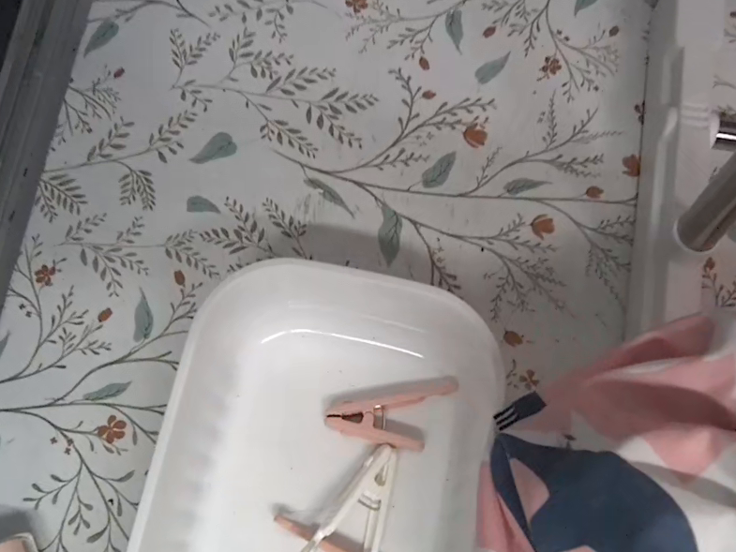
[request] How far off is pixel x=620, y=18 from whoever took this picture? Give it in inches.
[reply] Approximately 18.4 in
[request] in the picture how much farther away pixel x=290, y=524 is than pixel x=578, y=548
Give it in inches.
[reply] Approximately 5.6 in
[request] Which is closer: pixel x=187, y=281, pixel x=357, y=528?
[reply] Pixel x=357, y=528
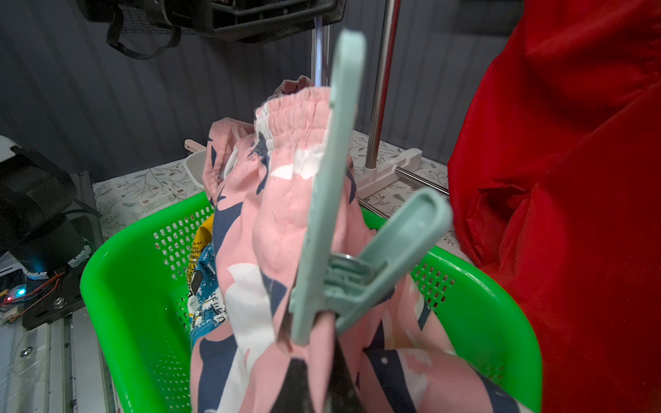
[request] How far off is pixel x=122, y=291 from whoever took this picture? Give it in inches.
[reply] Approximately 8.9 in
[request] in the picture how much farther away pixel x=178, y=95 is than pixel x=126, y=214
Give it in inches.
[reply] Approximately 7.2 in
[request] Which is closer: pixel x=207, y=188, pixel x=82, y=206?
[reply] Pixel x=207, y=188
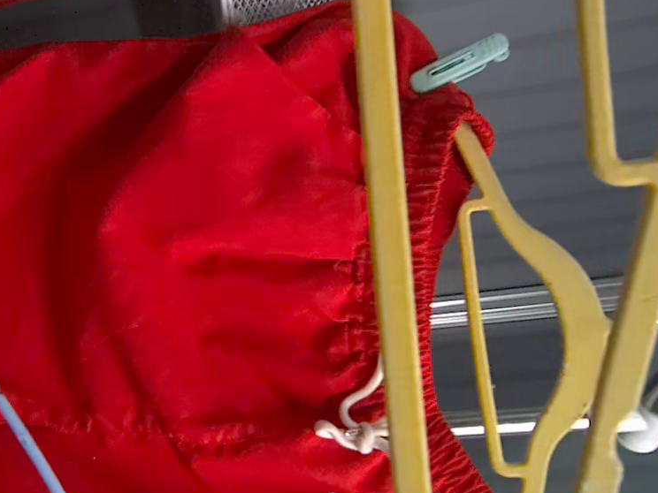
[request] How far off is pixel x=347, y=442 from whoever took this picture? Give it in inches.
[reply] Approximately 14.1 in
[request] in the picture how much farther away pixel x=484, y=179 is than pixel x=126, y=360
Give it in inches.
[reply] Approximately 2.1 in
